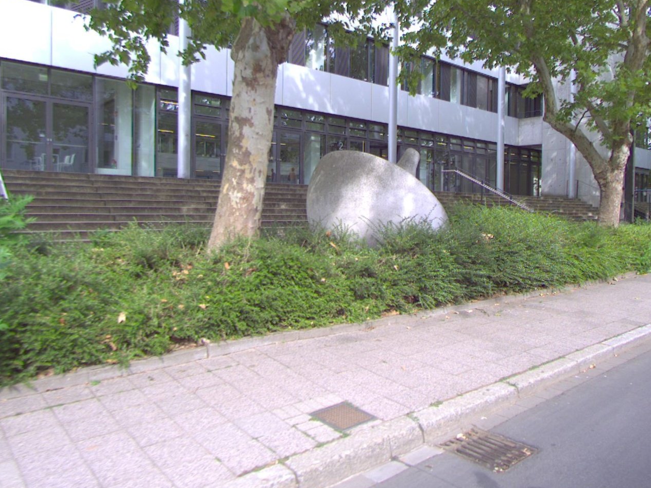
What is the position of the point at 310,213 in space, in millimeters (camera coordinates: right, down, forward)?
(-191, -384, 6659)

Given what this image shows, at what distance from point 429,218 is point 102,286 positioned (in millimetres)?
4513

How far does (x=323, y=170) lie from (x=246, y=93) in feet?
9.11

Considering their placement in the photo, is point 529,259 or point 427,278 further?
point 529,259

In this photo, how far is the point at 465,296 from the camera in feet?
24.4

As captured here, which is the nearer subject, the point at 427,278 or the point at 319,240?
the point at 319,240

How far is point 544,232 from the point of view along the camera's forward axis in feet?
27.3

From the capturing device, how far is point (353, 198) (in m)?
7.48

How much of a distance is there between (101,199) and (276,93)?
281 inches

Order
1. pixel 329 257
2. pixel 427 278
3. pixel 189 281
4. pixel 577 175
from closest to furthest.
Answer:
pixel 189 281 < pixel 329 257 < pixel 427 278 < pixel 577 175

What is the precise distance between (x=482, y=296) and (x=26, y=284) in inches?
231

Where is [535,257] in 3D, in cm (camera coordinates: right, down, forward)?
(338, 21, 816)

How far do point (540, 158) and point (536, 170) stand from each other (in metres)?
0.91

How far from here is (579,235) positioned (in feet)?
32.0

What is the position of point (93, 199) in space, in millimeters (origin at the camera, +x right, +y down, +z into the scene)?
(-4964, -921, 11083)

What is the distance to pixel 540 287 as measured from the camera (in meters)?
8.55

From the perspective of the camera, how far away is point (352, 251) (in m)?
6.93

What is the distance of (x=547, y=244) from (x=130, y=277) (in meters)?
6.57

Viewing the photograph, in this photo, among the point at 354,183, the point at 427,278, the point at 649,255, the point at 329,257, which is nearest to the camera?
the point at 329,257

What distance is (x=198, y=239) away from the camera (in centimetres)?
623

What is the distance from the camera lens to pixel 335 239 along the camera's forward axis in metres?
6.88

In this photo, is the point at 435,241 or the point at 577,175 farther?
the point at 577,175

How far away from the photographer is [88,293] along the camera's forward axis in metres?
4.30
